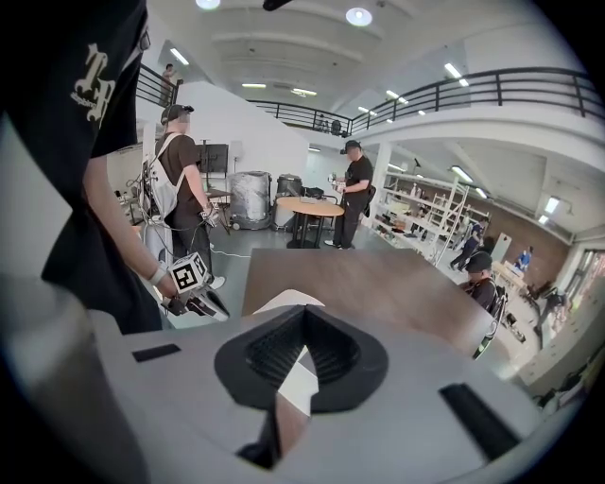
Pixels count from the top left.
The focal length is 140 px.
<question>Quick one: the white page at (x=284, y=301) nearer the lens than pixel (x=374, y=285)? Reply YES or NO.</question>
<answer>YES</answer>
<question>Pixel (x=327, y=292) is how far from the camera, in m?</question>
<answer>0.531 m</answer>
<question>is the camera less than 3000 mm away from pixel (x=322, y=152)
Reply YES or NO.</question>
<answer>NO</answer>
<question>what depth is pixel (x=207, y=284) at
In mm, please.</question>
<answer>347 mm</answer>
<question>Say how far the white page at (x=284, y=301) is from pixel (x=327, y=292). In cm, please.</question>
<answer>17.9 cm</answer>
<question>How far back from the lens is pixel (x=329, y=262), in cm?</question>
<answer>72.3 cm</answer>
